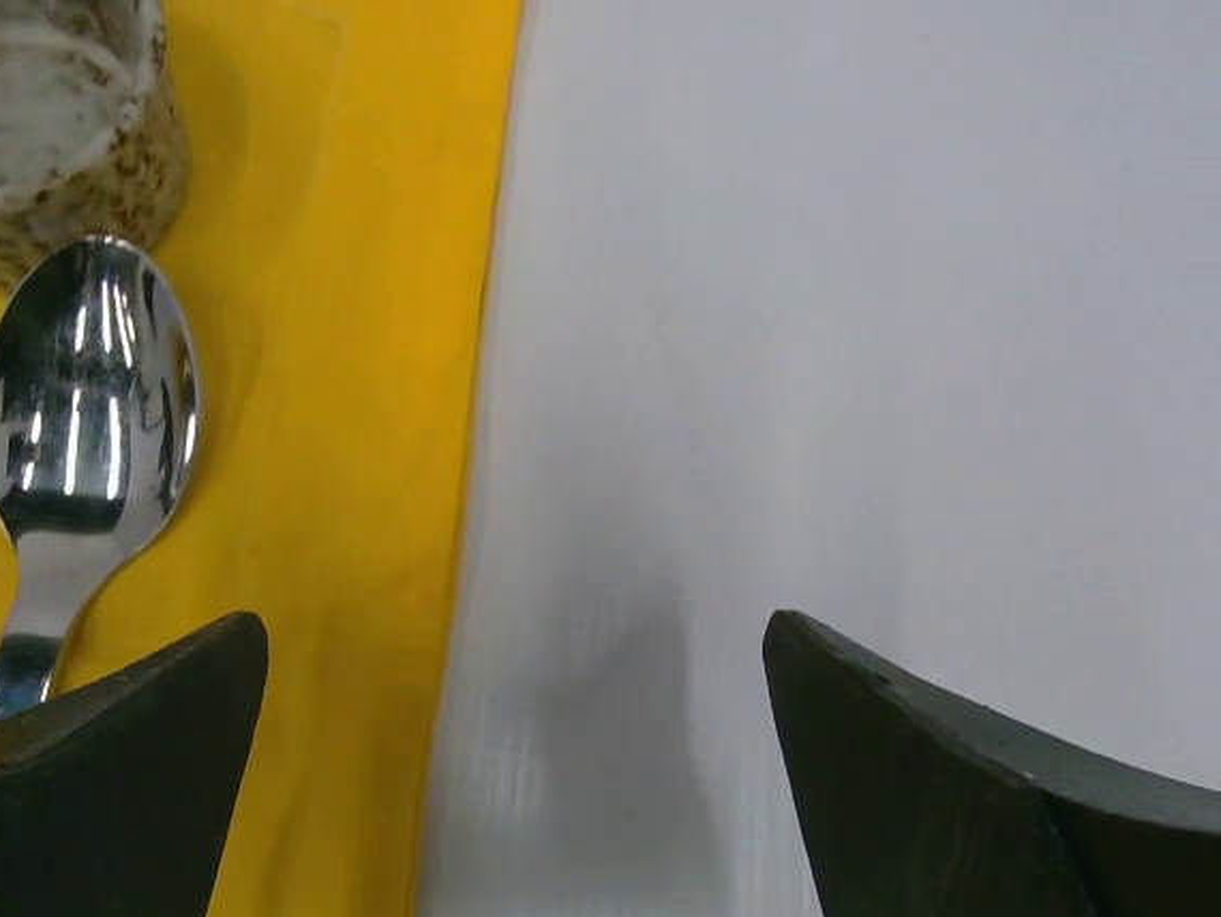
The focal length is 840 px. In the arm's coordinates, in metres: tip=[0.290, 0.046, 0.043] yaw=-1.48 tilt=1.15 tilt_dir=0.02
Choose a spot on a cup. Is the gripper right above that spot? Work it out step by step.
Cup: pixel (18, 129)
Where the gripper would land: (496, 652)
Error right in the image ≈ -0.103 m
Error up in the image ≈ 0.105 m
Image right, in the arm's axes = (cos(yaw), sin(yaw)) = (cos(-1.48), sin(-1.48)) = (0.091, -0.996)
Image up, in the arm's axes = (-sin(yaw), cos(yaw)) = (0.996, 0.091)
Move = error right × image right + error up × image up = -0.103 × (0.091, -0.996) + 0.105 × (0.996, 0.091) = (0.095, 0.112) m
Goal = tip + move = (0.290, 0.046) + (0.095, 0.112) = (0.385, 0.158) m
Distance to move = √(0.095² + 0.112²) = 0.147 m
Lined up (within 0.02 m)? 0.147 ≥ 0.02, so no
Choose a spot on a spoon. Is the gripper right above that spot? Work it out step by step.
Spoon: pixel (91, 391)
Where the gripper would land: (496, 652)
Error right in the image ≈ -0.077 m
Error up in the image ≈ 0.042 m
Image right, in the arm's axes = (cos(yaw), sin(yaw)) = (cos(-1.48), sin(-1.48)) = (0.091, -0.996)
Image up, in the arm's axes = (-sin(yaw), cos(yaw)) = (0.996, 0.091)
Move = error right × image right + error up × image up = -0.077 × (0.091, -0.996) + 0.042 × (0.996, 0.091) = (0.035, 0.081) m
Goal = tip + move = (0.290, 0.046) + (0.035, 0.081) = (0.325, 0.127) m
Distance to move = √(0.035² + 0.081²) = 0.088 m
Lined up (within 0.02 m)? 0.088 ≥ 0.02, so no
